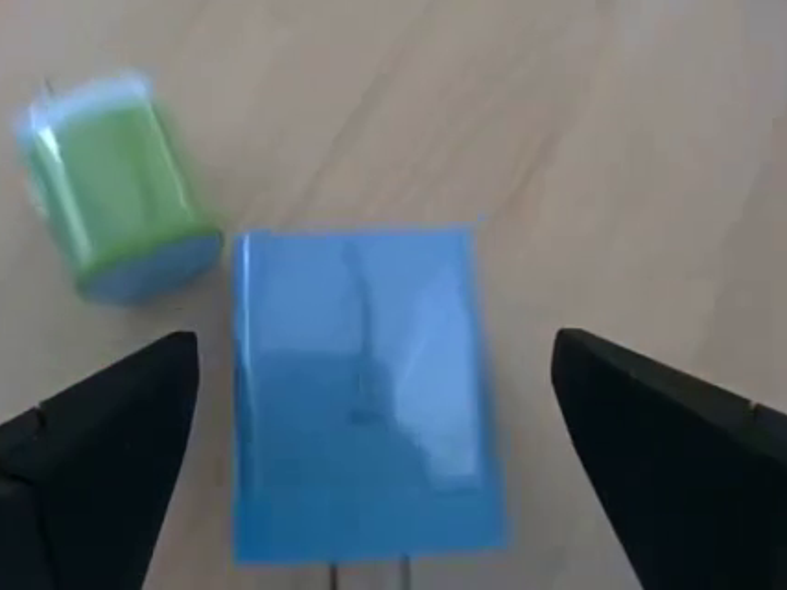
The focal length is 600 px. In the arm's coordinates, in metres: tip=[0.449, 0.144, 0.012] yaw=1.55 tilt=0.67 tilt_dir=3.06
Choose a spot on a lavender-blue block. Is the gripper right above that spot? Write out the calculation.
Lavender-blue block: at (367, 386)
Spot straight below the gripper: (385, 356)
Gap right in the picture ≈ -0.004 m
Gap up in the picture ≈ -0.006 m
Picture right, in the arm's axes = (cos(yaw), sin(yaw)) = (cos(1.55), sin(1.55)) = (0.021, 1.000)
Picture up, in the arm's axes = (-sin(yaw), cos(yaw)) = (-1.000, 0.021)
Move = gap right * picture right + gap up * picture up = -0.004 * (0.021, 1.000) + (-0.006) * (-1.000, 0.021) = (0.006, -0.004) m
New position = tip + move = (0.449, 0.144) + (0.006, -0.004) = (0.455, 0.140) m
Distance to move = sqrt(0.006^2 + (-0.004)^2) = 0.007 m
Lined up (within 0.02 m)? 0.007 < 0.02, so yes
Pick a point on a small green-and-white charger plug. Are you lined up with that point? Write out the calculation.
Small green-and-white charger plug: at (118, 185)
Spot straight below the gripper: (385, 356)
Gap right in the picture ≈ -0.049 m
Gap up in the picture ≈ 0.029 m
Picture right, in the arm's axes = (cos(yaw), sin(yaw)) = (cos(1.55), sin(1.55)) = (0.021, 1.000)
Picture up, in the arm's axes = (-sin(yaw), cos(yaw)) = (-1.000, 0.021)
Move = gap right * picture right + gap up * picture up = -0.049 * (0.021, 1.000) + 0.029 * (-1.000, 0.021) = (-0.030, -0.048) m
New position = tip + move = (0.449, 0.144) + (-0.030, -0.048) = (0.419, 0.096) m
Distance to move = sqrt((-0.030)^2 + (-0.048)^2) = 0.057 m
Lined up (within 0.02 m)? 0.057 >= 0.02, so no
